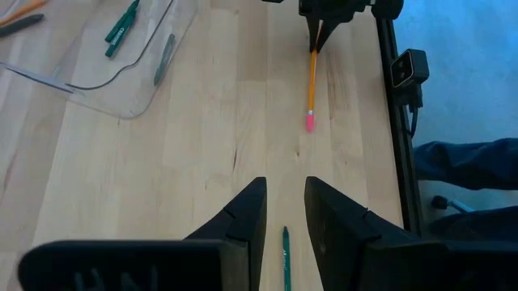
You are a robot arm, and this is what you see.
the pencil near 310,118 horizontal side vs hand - Right.
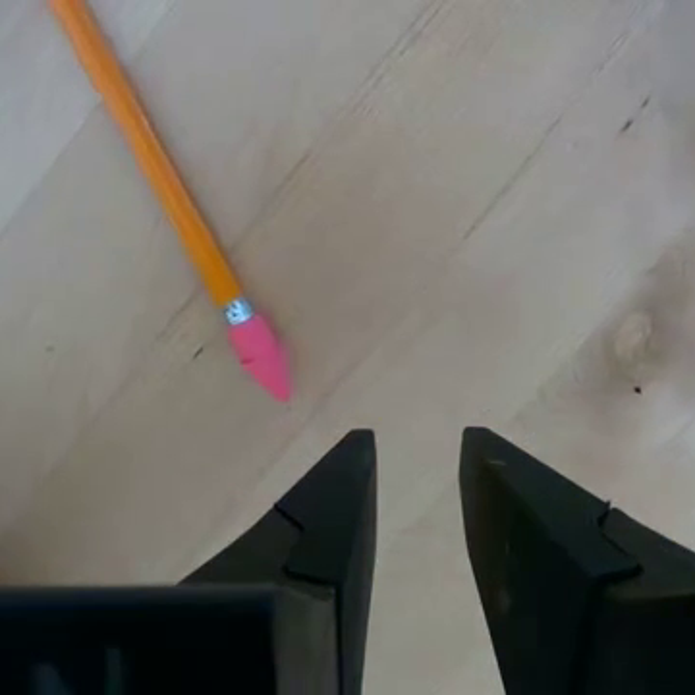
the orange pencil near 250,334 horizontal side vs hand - Left.
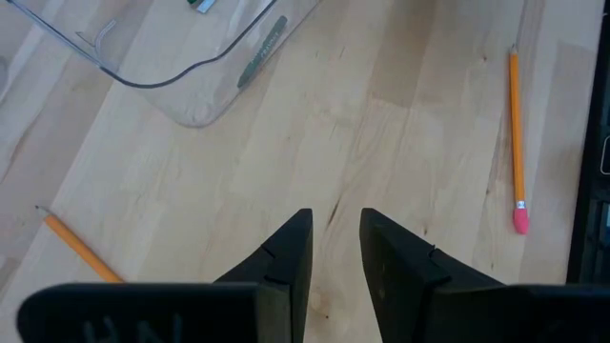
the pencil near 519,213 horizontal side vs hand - Right.
